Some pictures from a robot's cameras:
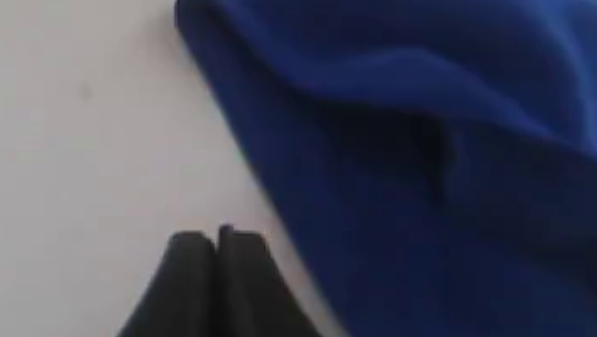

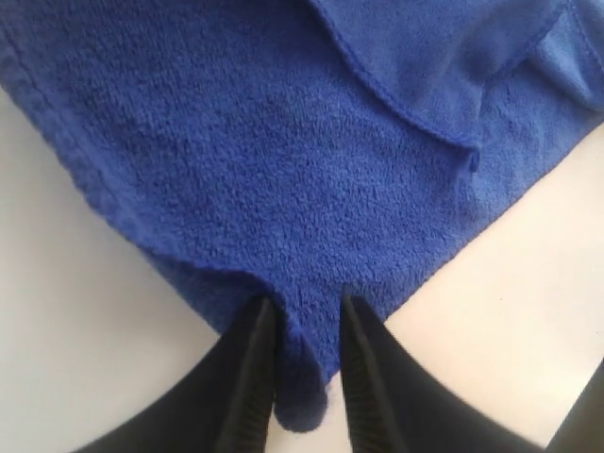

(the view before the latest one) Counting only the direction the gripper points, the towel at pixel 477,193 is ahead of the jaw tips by 13.6 cm.
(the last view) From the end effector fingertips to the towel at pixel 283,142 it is 5.5 cm.
